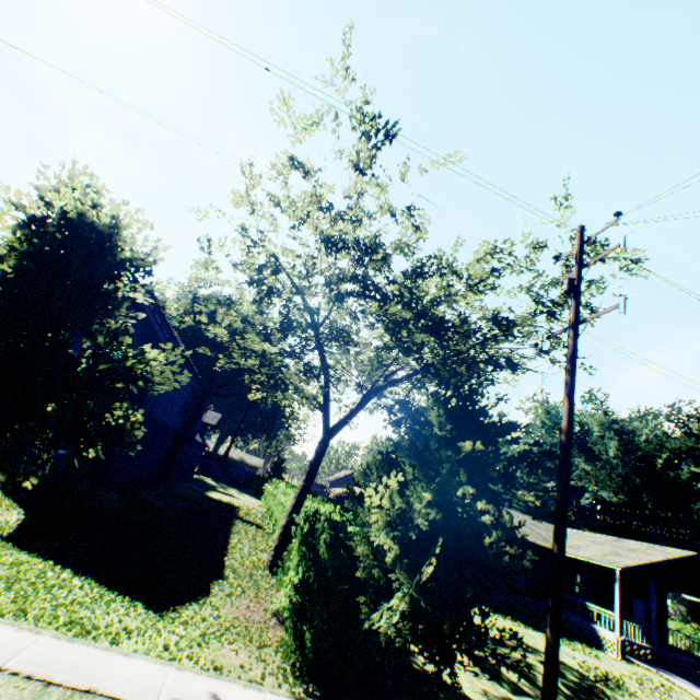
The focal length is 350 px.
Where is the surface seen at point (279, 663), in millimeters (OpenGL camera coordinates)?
(-1584, -7037, -7859)

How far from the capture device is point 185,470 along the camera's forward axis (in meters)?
32.7

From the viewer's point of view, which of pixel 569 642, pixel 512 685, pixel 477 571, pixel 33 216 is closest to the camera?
pixel 477 571

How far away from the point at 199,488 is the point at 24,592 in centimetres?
2307

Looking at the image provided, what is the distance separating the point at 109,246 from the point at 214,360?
209 ft

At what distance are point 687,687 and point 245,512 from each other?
2500 cm

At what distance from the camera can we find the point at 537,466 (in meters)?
5.71

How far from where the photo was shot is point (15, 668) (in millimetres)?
5094

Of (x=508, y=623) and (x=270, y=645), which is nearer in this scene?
(x=270, y=645)

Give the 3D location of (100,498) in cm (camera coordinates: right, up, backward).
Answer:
(-968, -574, -1355)

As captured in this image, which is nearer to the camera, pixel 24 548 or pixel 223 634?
pixel 223 634

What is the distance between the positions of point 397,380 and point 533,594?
2033 cm

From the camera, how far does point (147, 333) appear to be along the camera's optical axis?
54.7ft

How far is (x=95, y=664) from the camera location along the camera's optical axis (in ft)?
18.8

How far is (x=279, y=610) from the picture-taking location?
1009 cm

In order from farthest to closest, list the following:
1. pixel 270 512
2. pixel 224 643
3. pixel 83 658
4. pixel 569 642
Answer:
pixel 270 512 → pixel 569 642 → pixel 224 643 → pixel 83 658

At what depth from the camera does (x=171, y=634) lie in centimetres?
746

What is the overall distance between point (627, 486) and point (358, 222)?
7556 cm

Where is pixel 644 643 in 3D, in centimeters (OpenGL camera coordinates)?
(1653, -1647, -1962)

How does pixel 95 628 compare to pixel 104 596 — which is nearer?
pixel 95 628

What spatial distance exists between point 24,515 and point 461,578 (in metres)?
12.8

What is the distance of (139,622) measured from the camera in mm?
7574

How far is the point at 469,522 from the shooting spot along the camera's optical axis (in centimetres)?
473
